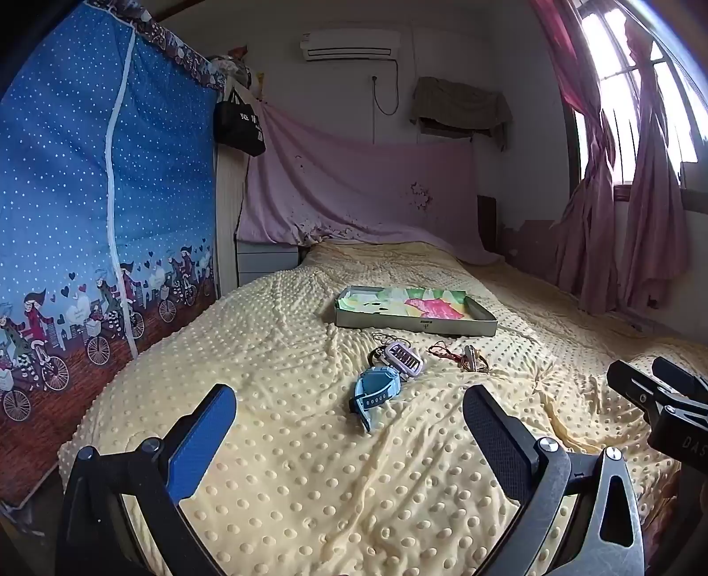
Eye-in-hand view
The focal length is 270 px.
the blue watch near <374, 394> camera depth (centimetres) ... 31
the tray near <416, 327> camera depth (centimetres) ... 53
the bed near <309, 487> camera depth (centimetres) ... 20
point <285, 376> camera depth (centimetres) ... 35
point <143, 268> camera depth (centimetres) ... 75
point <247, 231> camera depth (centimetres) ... 162
